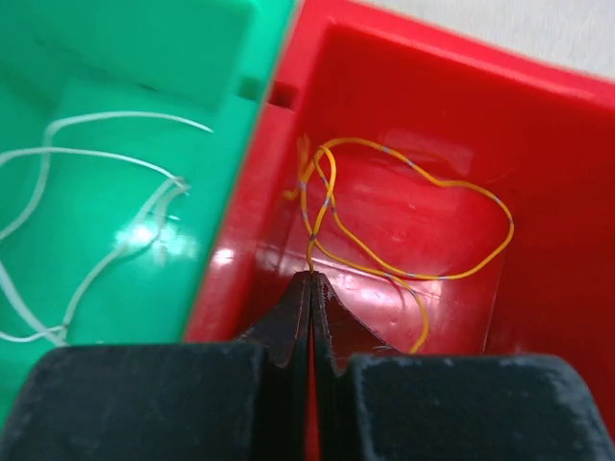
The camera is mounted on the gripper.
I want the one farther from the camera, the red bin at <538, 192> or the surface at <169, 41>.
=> red bin at <538, 192>
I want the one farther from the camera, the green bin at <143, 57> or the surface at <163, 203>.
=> surface at <163, 203>
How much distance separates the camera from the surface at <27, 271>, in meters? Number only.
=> 0.160
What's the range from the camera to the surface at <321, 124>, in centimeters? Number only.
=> 14.6
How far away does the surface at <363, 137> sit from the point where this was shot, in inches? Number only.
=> 6.2
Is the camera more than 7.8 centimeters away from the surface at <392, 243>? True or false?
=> true
